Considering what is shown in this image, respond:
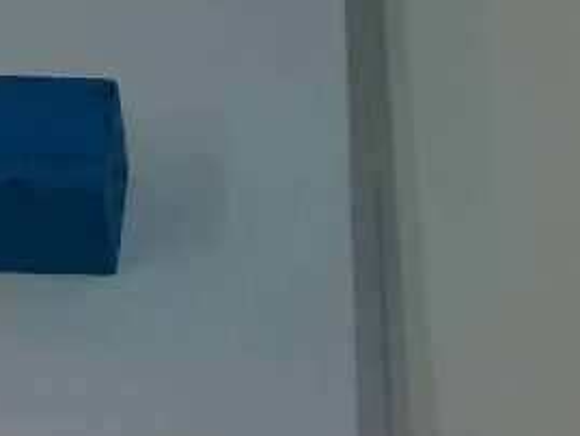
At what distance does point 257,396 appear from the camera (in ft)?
1.404

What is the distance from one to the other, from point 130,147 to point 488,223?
13.6 centimetres

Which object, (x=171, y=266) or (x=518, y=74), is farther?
(x=518, y=74)

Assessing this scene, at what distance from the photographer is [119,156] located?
45.1cm

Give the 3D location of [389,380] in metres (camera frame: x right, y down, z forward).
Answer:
(0.032, 0.053, 0.433)

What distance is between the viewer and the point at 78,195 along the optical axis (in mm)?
421

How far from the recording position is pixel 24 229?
1.431 feet

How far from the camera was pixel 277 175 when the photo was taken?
0.486 m

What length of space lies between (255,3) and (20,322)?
17.7cm

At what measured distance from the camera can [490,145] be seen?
1.649 ft

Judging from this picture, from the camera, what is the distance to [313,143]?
1.630 ft

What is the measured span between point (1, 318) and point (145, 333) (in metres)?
0.050

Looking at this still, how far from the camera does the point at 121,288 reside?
454 mm

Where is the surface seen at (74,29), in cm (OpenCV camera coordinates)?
(-8.8, -7.7, 53.5)

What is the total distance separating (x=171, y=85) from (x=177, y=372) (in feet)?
0.434

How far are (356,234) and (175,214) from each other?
6.6cm

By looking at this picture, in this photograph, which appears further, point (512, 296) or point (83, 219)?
point (512, 296)

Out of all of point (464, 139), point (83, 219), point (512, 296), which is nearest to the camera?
point (83, 219)

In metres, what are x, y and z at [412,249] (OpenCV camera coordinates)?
(0.044, 0.011, 0.471)

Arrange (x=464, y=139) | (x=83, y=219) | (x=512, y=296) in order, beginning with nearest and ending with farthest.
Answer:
(x=83, y=219)
(x=512, y=296)
(x=464, y=139)

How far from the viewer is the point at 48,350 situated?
0.438 meters

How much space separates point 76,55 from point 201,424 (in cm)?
17.7

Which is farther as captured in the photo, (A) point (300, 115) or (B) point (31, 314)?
(A) point (300, 115)
